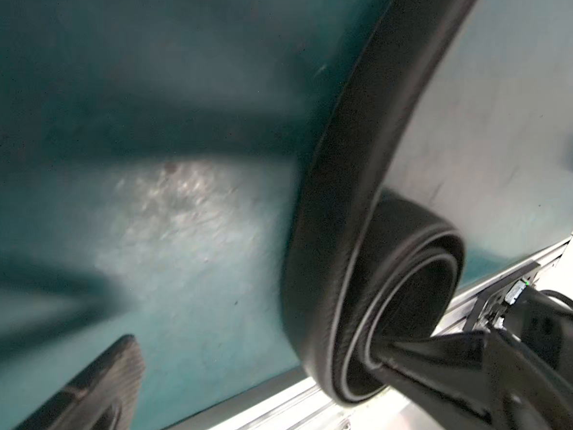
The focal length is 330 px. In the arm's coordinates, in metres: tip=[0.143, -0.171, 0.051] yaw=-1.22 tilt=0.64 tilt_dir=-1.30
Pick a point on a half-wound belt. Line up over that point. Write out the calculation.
Half-wound belt: at (322, 294)
Where the gripper would land: (236, 270)
Gap right in the image ≈ 0.024 m
Gap up in the image ≈ -0.009 m
Image right, in the arm's axes = (cos(yaw), sin(yaw)) = (cos(-1.22), sin(-1.22)) = (0.344, -0.939)
Image up, in the arm's axes = (-sin(yaw), cos(yaw)) = (0.939, 0.344)
Move = gap right × image right + gap up × image up = 0.024 × (0.344, -0.939) + (-0.009) × (0.939, 0.344) = (0.000, -0.026) m
New position = tip + move = (0.143, -0.171) + (0.000, -0.026) = (0.143, -0.197) m
Distance to move = √(0.000² + (-0.026)²) = 0.026 m
Already lined up (within 0.02 m)? 0.026 ≥ 0.02, so no
